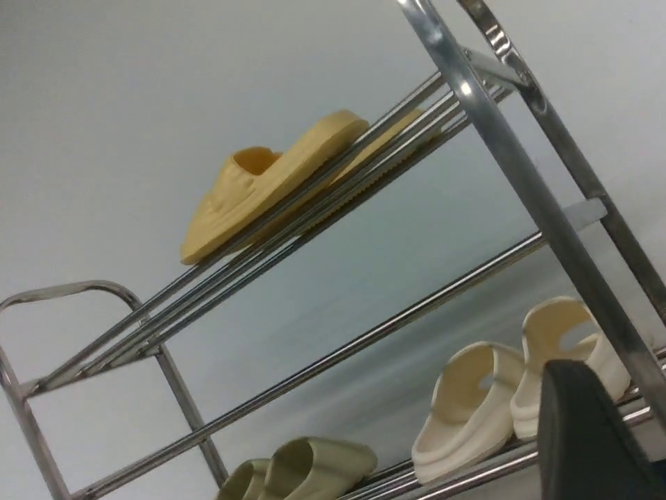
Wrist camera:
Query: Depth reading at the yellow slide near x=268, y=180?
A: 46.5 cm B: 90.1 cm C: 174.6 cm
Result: A
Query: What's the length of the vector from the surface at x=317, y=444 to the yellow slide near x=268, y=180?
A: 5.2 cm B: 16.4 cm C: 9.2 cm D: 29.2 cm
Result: D
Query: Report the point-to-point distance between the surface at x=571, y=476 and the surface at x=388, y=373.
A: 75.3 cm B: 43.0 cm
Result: A
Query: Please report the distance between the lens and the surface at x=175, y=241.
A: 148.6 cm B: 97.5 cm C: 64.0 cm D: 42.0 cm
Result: B
